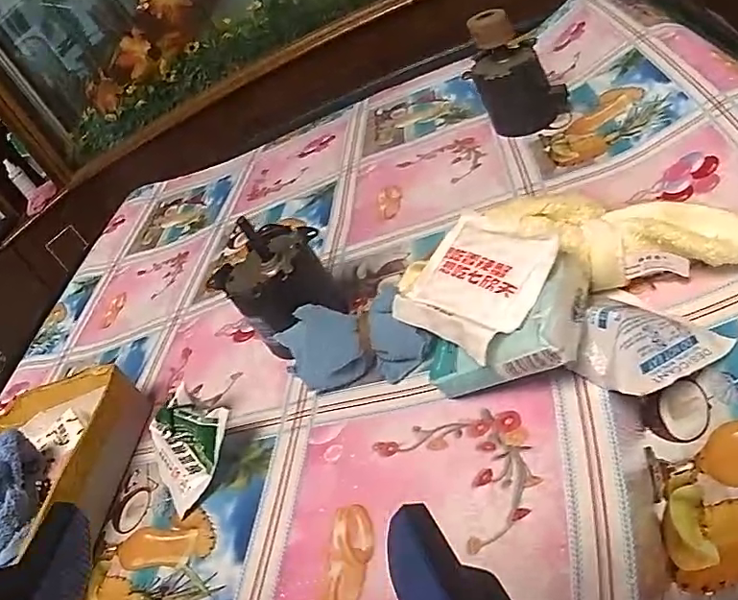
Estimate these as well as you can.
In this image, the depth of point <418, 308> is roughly 11 inches.
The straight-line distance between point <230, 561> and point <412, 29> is 48 inches.
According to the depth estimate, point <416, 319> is 11 inches from the camera.
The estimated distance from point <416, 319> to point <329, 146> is 14 inches.
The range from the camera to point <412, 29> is 48 inches.
